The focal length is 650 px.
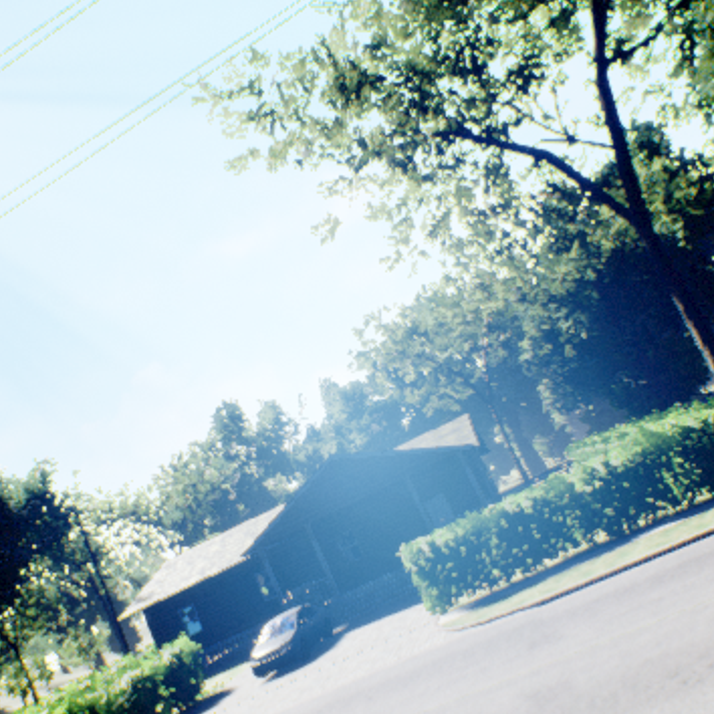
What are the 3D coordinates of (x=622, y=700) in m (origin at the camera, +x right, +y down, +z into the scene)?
(3.19, 4.19, 7.60)

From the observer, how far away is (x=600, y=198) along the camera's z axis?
73.2 ft

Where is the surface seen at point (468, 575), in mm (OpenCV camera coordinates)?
(3293, 6588, 18832)

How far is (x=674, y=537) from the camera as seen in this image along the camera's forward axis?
1444cm

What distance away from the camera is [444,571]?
19.1 meters

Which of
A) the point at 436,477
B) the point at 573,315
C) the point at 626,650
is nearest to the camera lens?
the point at 626,650

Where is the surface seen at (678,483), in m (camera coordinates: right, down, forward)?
(8.53, 3.45, 17.34)

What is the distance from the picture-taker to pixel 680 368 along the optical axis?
183ft

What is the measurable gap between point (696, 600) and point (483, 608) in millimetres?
7058

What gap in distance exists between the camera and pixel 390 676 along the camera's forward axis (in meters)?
13.7

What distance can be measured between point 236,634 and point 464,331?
1982 inches

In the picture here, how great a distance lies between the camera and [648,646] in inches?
352

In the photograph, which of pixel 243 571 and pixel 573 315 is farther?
pixel 573 315

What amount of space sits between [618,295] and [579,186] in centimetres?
3863

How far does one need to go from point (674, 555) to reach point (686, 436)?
5249 mm

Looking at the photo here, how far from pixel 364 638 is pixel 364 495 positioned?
26.4ft

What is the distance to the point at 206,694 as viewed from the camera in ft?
78.7

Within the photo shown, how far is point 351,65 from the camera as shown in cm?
2033

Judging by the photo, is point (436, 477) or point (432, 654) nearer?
point (432, 654)

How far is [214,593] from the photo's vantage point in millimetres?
33916

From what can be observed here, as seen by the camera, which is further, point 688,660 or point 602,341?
point 602,341

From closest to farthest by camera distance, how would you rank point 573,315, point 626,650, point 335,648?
1. point 626,650
2. point 335,648
3. point 573,315

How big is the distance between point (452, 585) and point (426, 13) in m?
16.2
